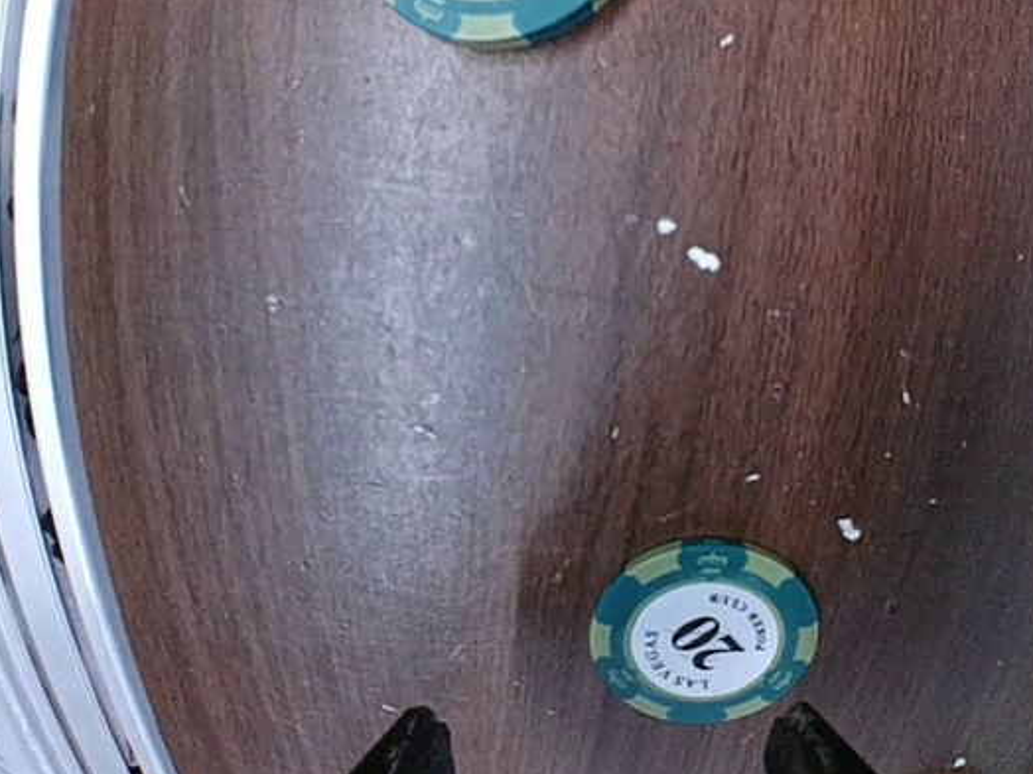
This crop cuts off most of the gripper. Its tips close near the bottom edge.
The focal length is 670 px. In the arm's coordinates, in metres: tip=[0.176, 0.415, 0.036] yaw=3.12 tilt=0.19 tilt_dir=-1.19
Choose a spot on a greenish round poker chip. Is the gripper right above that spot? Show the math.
Greenish round poker chip: pixel (708, 625)
Spot straight below the gripper: (616, 665)
Gap right in the image ≈ 0.016 m
Gap up in the image ≈ 0.009 m
Image right, in the arm's axes = (cos(yaw), sin(yaw)) = (cos(3.12), sin(3.12)) = (-1.000, 0.022)
Image up, in the arm's axes = (-sin(yaw), cos(yaw)) = (-0.022, -1.000)
Move = gap right * image right + gap up * image up = 0.016 * (-1.000, 0.022) + 0.009 * (-0.022, -1.000) = (-0.016, -0.009) m
Goal = tip + move = (0.176, 0.415) + (-0.016, -0.009) = (0.160, 0.406) m
Length of the move = sqrt((-0.016)^2 + (-0.009)^2) = 0.018 m
Lined up (within 0.02 m)? 0.018 < 0.02, so yes
